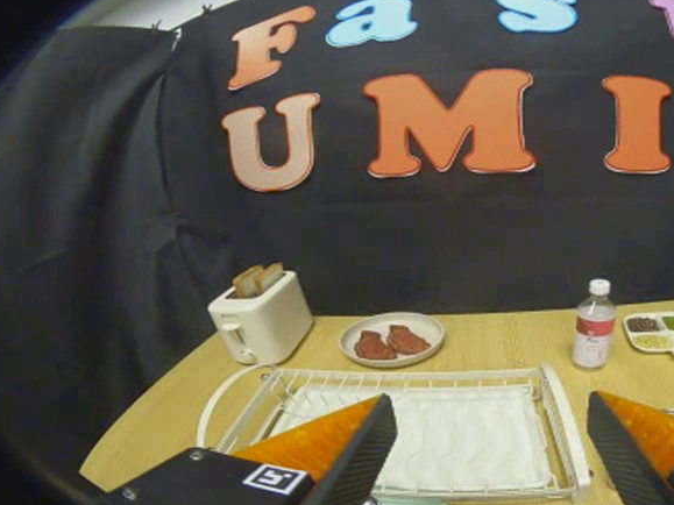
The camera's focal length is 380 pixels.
Input: Compute the depth of the point at column 411, row 97 in camera coordinates. Reply in plain English.
Output: 0.729 m from the camera.
Input: Compute the depth of the point at column 537, row 50 in camera coordinates. Reply in plain English.
Output: Roughly 0.592 m.
Input: How much distance separates the camera from the white dish rack seen at column 435, row 432? Reply in plain English.
Output: Roughly 0.429 m.
Input: The point at column 454, row 113 — depth? Reply in plain English.
Output: Somewhere near 0.707 m.
